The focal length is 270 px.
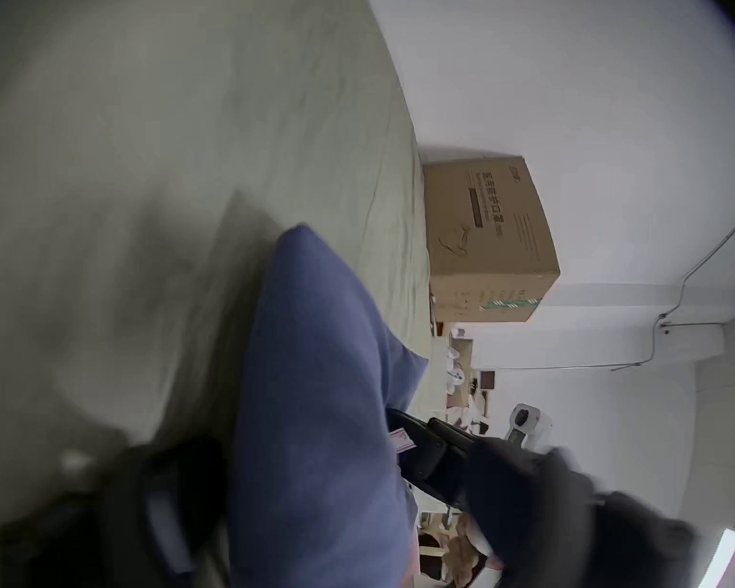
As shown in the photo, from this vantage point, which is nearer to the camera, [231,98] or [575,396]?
[231,98]

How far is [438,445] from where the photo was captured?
162mm

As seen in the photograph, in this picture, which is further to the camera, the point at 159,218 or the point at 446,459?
the point at 446,459

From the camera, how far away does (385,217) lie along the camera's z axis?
1.101 feet

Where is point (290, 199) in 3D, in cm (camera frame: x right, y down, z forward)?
(-3.9, -5.0, 13.5)

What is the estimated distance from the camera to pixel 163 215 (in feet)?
0.211

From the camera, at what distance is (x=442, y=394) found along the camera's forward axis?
0.918 meters

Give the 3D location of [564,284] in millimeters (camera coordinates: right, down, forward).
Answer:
(1629, -119, 1898)

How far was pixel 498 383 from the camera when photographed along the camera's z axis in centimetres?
303.0

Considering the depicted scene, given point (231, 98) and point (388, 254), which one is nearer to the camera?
point (231, 98)

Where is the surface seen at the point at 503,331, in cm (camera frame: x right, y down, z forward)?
(163.4, 41.4, 300.5)

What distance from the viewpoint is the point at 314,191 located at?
0.161 m

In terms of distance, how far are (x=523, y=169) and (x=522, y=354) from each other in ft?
8.235

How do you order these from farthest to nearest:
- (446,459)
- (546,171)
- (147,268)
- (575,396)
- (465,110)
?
(575,396) > (546,171) > (465,110) > (446,459) > (147,268)

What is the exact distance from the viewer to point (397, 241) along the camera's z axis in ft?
1.297

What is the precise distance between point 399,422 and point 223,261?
0.163 m

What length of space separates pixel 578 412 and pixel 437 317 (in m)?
2.975

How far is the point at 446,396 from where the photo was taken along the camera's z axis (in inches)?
36.04

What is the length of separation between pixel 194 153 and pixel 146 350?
0.066 metres

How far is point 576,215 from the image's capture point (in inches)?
49.62

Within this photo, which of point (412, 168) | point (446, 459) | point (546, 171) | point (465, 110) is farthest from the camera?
point (546, 171)

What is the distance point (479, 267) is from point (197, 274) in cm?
95.7

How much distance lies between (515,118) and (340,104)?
3.501 feet
